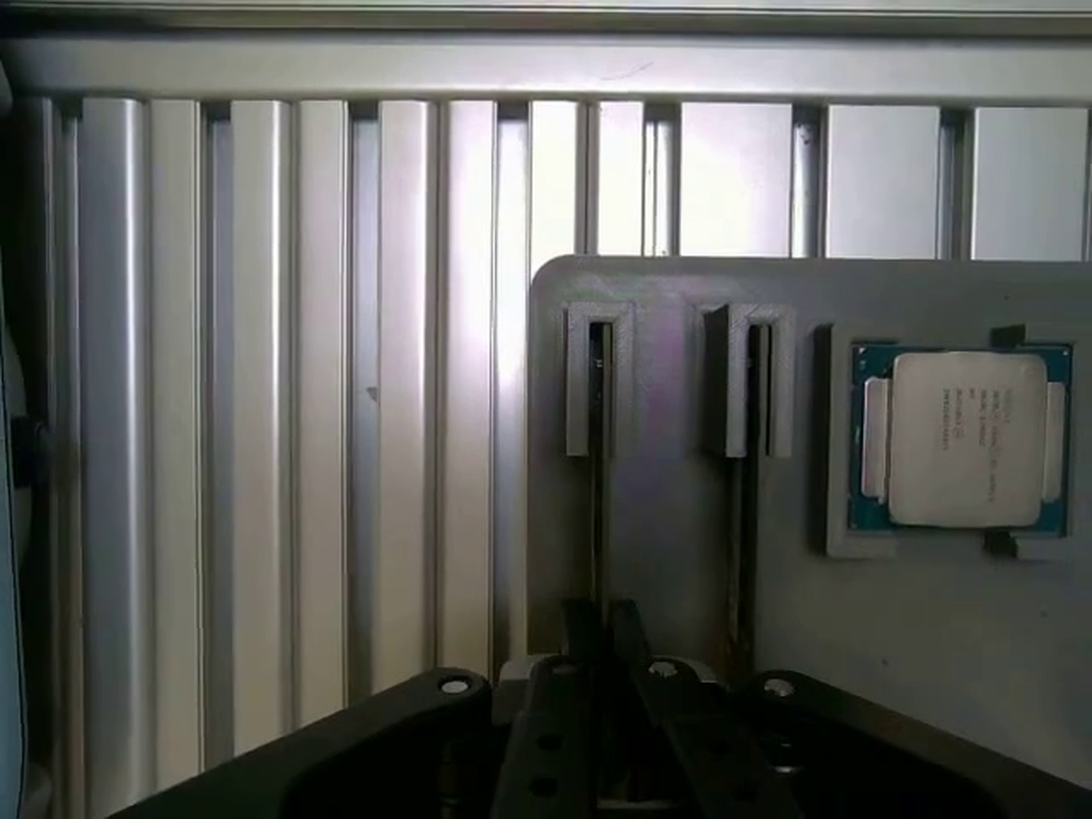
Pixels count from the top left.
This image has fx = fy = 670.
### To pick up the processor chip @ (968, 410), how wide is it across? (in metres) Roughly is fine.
0.04 metres or so.

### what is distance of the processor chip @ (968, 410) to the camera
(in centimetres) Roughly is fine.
It's roughly 16 centimetres from the lens.

